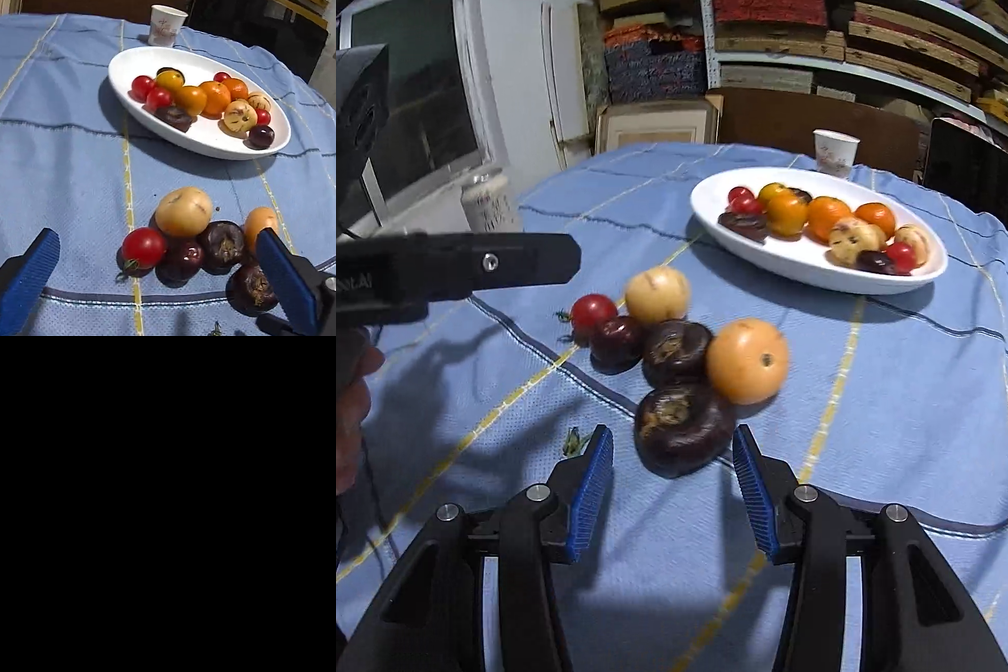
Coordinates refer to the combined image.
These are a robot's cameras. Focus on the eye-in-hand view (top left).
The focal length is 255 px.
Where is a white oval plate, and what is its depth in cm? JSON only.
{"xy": [283, 132], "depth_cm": 30.7}
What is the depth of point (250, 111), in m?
0.288
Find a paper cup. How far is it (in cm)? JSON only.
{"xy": [165, 25], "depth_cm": 44.6}
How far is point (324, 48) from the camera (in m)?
1.417
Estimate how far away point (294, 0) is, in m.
1.215
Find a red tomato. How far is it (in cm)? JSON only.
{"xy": [144, 246], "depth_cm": 15.7}
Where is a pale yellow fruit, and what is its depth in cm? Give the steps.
Position in the image: (183, 211)
Edge pixels: (155, 212), (212, 212)
Span in pixels = 212 - 155 = 57 px
Real span ≈ 4.2 cm
Depth = focal length × real span / span in pixels = 255 × 4.2 / 57 = 18.8 cm
